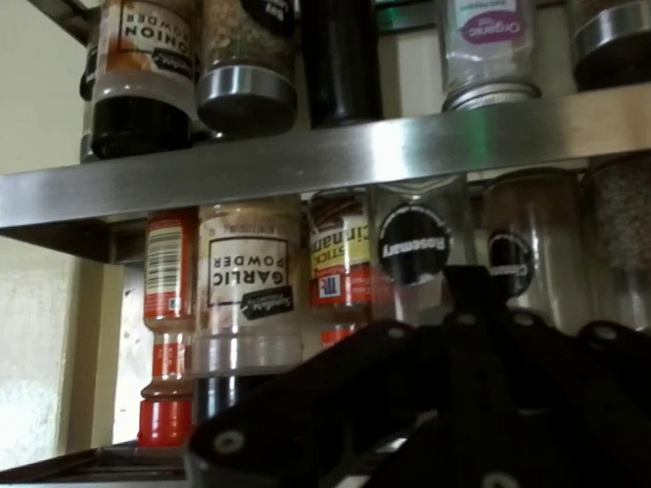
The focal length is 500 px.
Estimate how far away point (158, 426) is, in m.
0.216
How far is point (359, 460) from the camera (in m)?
0.111
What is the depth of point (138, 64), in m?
0.224
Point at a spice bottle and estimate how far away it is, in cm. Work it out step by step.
Location: (245, 95)
Edges: (203, 68), (293, 68)
Span in pixels = 293 - 203 = 90 px
Real span ≈ 3.9 cm
Distance = focal length * real span / span in pixels = 500 * 3.9 / 90 = 21.7 cm
